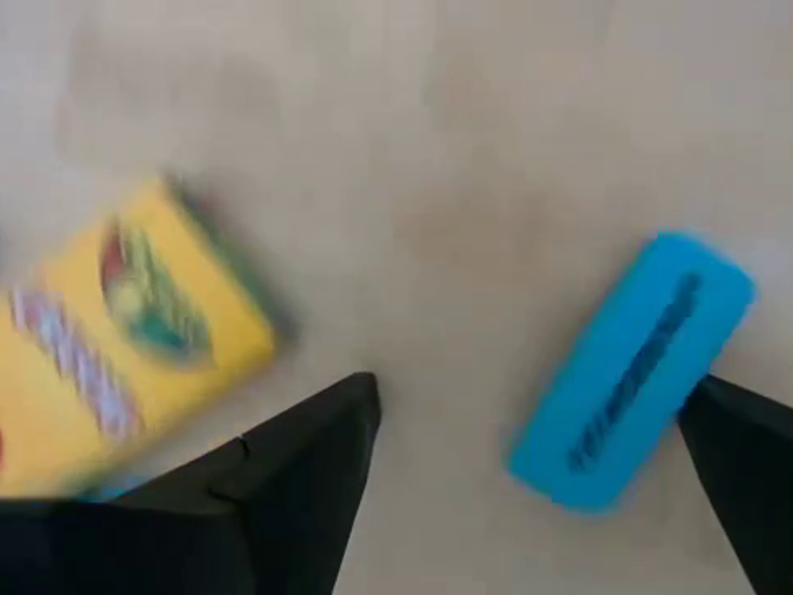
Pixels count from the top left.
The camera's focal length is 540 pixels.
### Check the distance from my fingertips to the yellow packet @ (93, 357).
8.3 cm.

